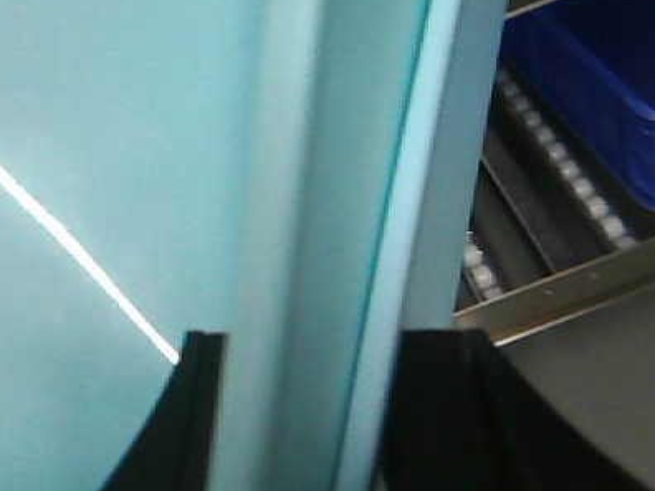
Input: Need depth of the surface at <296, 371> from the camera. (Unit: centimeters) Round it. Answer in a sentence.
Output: In this image, the depth of the surface at <296, 371> is roughly 9 cm.
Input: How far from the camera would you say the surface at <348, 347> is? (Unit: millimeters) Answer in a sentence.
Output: In camera coordinates, the surface at <348, 347> has a depth of 100 mm.
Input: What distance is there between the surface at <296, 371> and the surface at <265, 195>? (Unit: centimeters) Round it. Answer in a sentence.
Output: A string stretched from the surface at <296, 371> to the surface at <265, 195> would measure 2 cm.
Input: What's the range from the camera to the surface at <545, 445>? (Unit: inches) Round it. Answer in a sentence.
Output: The estimated depth of the surface at <545, 445> from the camera is 3 in.
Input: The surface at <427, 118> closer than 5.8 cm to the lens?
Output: No
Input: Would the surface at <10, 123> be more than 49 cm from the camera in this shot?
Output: No
